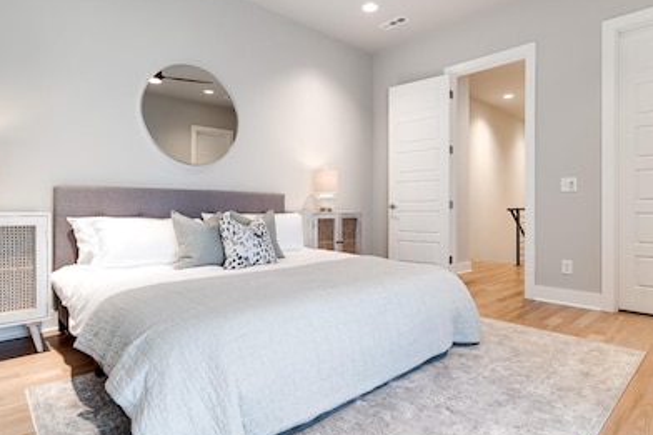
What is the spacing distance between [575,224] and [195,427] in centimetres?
345

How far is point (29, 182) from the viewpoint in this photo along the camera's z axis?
288cm

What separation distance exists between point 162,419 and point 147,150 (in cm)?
257

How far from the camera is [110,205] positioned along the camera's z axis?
313cm

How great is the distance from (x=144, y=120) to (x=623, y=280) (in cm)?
413

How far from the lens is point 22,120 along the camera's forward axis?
2847mm

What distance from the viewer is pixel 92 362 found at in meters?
2.48

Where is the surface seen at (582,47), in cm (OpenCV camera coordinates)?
(220, -147, 346)

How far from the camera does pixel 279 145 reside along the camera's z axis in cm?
425

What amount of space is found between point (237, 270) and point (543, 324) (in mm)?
2267

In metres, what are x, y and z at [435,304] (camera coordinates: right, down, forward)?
(0.61, 0.48, 2.32)

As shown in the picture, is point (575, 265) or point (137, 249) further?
point (575, 265)

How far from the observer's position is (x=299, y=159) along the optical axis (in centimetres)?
444

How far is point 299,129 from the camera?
14.6 ft

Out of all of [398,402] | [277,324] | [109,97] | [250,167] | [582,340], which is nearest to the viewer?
[277,324]

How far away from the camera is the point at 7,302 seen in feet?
8.27

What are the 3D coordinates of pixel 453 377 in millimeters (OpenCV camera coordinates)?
(665, 826, 2177)

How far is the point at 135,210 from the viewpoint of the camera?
3228mm

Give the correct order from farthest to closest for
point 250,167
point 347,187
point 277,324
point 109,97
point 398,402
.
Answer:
point 347,187, point 250,167, point 109,97, point 398,402, point 277,324

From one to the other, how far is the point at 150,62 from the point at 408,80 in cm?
289

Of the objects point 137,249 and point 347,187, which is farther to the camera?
point 347,187

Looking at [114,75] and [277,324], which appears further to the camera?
[114,75]

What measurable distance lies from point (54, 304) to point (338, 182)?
9.81 ft
